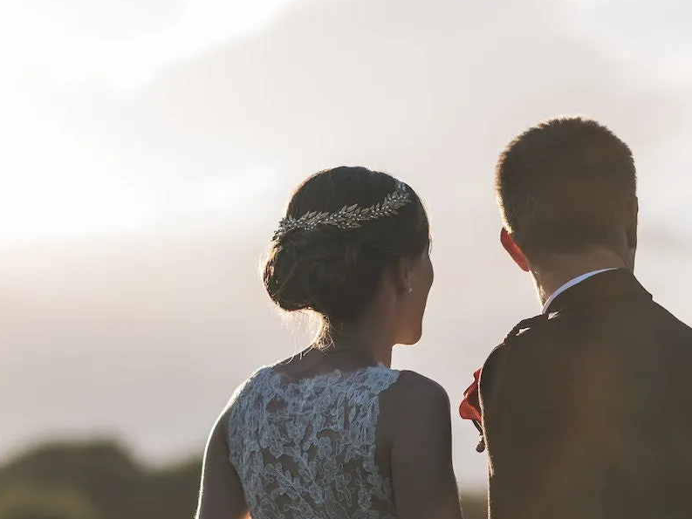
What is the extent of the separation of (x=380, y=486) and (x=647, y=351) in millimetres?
791

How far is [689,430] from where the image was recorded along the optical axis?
344 centimetres

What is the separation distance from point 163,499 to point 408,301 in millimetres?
29150

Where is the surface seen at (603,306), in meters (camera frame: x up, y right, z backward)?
(-0.12, 0.64, -3.51)

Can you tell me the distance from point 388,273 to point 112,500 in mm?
30206

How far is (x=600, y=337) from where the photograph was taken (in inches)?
136

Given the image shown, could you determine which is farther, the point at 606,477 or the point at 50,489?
the point at 50,489

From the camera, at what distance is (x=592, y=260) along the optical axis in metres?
3.61

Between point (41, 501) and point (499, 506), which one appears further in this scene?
point (41, 501)

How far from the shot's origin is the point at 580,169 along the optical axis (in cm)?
363

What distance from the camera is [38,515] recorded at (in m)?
31.8

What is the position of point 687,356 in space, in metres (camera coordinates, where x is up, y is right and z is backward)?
(-0.24, 0.84, -3.50)

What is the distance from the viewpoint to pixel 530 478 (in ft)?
10.9

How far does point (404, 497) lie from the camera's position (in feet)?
12.0

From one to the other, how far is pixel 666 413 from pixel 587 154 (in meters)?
0.69

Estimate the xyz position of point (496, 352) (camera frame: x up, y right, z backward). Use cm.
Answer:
(-23, 38, -356)

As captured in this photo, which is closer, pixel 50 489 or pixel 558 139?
pixel 558 139

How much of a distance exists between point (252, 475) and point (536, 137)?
1219 mm

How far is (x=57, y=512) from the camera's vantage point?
31.9 metres

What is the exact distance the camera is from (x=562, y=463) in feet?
10.9

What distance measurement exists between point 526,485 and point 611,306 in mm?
511
